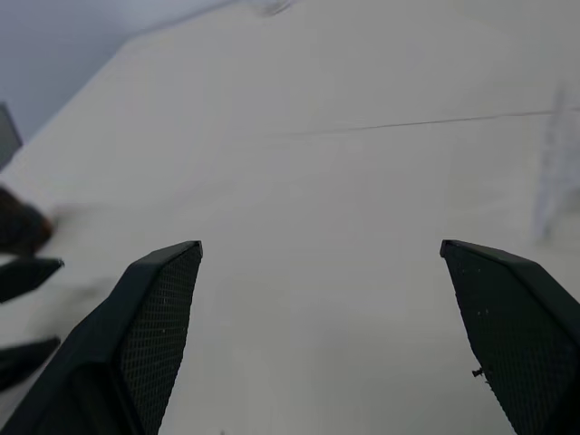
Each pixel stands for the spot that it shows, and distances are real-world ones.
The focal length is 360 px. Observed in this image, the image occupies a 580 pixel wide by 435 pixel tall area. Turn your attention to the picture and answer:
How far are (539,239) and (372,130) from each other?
135 millimetres

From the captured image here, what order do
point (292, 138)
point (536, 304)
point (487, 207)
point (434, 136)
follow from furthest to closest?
point (292, 138), point (434, 136), point (487, 207), point (536, 304)

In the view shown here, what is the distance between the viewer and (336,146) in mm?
270

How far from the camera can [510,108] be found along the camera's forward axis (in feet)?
0.735

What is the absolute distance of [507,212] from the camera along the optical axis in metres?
0.181

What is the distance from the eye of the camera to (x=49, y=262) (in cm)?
26.2

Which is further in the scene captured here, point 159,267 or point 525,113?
point 525,113

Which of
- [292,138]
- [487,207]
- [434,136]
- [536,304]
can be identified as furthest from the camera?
[292,138]

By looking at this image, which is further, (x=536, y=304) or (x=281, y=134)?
(x=281, y=134)

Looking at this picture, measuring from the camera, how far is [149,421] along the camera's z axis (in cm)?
6.6

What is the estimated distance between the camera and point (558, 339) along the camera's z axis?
6.0 cm

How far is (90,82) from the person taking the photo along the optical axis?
733 mm

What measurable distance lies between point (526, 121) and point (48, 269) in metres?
0.336

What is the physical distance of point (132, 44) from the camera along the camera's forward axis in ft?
2.492

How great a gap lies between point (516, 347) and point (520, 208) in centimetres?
13.5

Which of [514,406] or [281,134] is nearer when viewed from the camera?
[514,406]

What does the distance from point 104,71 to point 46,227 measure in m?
0.488

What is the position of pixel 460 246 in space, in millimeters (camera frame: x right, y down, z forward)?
(46, 7, 92)

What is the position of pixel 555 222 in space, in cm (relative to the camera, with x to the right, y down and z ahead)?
(13.0, 0.2, 16.9)

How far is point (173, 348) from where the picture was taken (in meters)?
0.078

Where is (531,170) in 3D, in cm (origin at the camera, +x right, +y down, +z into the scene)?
(13.3, -2.5, 19.0)

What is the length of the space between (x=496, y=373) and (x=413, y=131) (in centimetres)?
19.9

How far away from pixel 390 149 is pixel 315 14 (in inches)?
11.41
